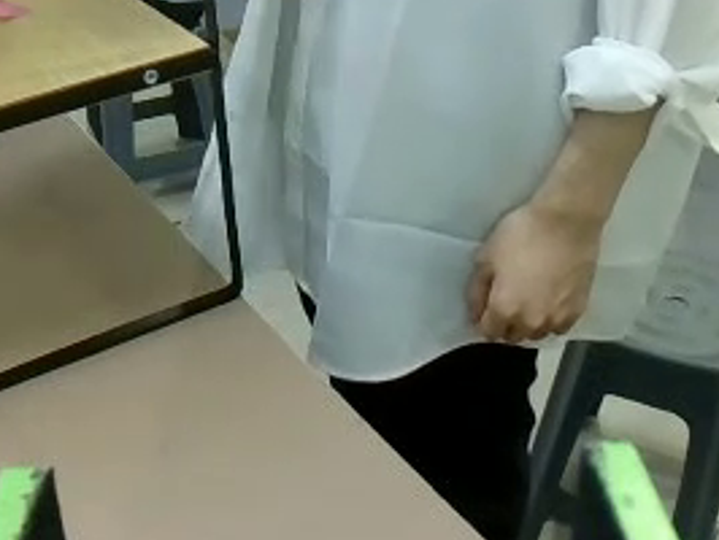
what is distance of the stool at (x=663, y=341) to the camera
121.4 cm

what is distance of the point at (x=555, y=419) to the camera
131.6 cm

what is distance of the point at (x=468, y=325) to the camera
74.8 cm

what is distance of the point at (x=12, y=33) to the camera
51.3 cm

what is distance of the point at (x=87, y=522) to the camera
43.6 cm

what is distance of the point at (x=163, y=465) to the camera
46.9 cm

